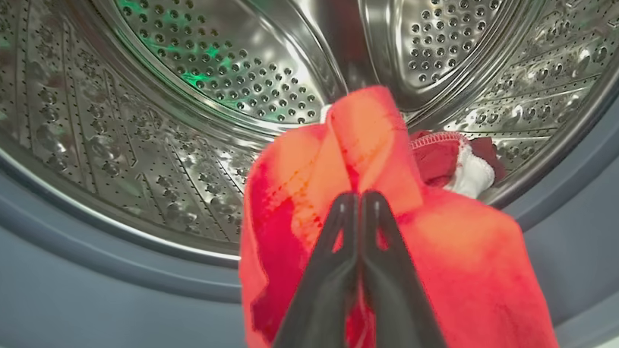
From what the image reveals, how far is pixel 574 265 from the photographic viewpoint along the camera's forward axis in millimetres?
118

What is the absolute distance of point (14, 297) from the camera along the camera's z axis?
164 mm

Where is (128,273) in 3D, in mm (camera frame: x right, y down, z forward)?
(-90, 50, 198)

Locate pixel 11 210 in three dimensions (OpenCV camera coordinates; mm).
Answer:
(-141, 17, 191)

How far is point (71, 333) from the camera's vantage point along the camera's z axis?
164mm

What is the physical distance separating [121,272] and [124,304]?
0.060ft

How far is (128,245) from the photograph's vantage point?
212mm

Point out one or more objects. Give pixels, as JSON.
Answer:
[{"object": "perforated steel drum", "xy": [215, 68]}]

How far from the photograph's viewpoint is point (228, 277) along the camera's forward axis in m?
0.211

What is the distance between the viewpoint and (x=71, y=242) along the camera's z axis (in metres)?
0.199

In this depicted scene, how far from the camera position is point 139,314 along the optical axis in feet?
0.598

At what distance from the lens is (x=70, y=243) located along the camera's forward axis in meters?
0.198
